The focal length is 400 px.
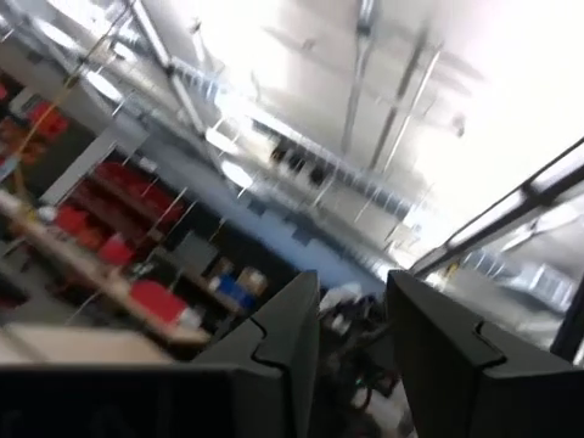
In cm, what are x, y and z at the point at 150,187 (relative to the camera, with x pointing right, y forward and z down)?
(-175.9, 504.8, -38.7)

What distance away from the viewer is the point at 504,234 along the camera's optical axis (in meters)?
2.317

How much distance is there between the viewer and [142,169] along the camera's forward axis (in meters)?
5.093

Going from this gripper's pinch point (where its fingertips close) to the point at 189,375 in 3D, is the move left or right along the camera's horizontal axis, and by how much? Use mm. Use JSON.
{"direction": "left", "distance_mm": 27}

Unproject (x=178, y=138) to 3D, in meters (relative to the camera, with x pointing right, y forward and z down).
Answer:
(-1.469, 5.243, -1.052)

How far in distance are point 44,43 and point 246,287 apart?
3.855 m

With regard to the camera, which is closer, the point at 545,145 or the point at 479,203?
the point at 545,145

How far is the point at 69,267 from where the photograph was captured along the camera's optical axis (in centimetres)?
223.6

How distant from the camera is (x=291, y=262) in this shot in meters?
4.996

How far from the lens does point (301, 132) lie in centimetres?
405.7

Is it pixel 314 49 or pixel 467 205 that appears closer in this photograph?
pixel 314 49

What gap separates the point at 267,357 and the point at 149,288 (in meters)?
2.450

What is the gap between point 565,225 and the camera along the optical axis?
2.866m

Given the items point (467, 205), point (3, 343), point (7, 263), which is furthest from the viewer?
point (7, 263)

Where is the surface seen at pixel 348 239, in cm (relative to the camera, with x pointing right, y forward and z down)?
(70.9, 486.9, 25.0)

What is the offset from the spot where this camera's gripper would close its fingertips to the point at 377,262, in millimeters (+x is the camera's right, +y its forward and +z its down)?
(1053, 4729, 516)

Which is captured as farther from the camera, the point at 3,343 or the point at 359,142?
the point at 359,142

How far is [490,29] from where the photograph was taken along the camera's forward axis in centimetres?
208.8

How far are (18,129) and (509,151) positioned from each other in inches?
139.81

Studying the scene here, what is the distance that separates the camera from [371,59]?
9.230 ft

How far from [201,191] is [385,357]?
481.9 cm

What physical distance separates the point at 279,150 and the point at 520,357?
14.953 feet

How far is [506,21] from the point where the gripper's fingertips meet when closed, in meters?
2.426

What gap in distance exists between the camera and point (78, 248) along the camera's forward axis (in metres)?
2.542

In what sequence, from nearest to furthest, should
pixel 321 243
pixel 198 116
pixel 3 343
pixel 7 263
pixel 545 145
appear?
pixel 3 343, pixel 545 145, pixel 7 263, pixel 198 116, pixel 321 243

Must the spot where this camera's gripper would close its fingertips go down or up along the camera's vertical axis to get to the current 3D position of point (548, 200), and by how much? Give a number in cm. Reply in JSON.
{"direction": "up", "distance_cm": 11.1}
